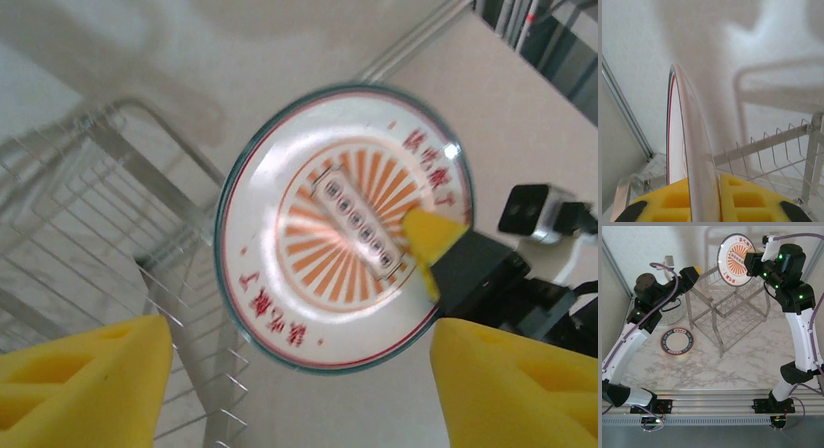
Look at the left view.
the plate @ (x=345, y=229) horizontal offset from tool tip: right 2.7 cm
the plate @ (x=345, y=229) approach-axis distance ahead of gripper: 13.3 cm
